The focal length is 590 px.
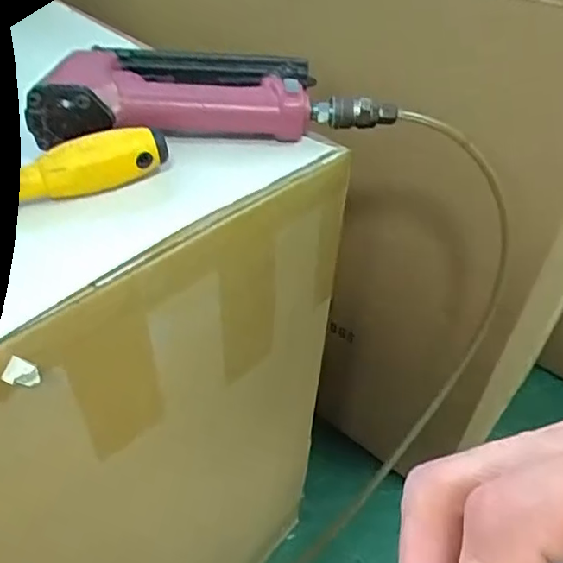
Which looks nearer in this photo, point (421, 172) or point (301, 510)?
point (421, 172)

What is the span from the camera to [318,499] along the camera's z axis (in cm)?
85.8

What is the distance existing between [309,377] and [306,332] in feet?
0.243

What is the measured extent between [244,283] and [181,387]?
0.284 ft

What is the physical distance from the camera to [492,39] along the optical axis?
1.642ft

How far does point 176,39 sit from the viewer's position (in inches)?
25.14

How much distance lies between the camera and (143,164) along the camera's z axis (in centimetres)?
38.1

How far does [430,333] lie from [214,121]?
15.48 inches

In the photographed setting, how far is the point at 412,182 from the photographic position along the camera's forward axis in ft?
1.825

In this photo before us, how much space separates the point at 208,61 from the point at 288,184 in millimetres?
152

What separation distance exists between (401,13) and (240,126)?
0.603 feet

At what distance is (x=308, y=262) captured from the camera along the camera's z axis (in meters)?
0.471

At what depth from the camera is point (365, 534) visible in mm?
826

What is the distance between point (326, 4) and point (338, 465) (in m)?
0.646

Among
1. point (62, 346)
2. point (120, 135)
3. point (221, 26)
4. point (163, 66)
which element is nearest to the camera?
point (62, 346)

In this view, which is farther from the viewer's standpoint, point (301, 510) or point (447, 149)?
point (301, 510)

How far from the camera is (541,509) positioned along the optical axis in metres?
0.125

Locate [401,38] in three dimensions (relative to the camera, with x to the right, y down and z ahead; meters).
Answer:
(0.107, -0.218, 0.527)

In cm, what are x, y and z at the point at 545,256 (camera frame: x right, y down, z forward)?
(25.0, -2.4, 55.6)

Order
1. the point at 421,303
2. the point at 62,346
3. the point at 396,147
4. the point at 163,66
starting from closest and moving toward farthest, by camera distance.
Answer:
the point at 62,346 < the point at 163,66 < the point at 396,147 < the point at 421,303

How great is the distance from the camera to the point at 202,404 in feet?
1.487

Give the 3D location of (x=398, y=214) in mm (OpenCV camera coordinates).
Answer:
(120, -69, 601)

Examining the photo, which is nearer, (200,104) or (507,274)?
(200,104)
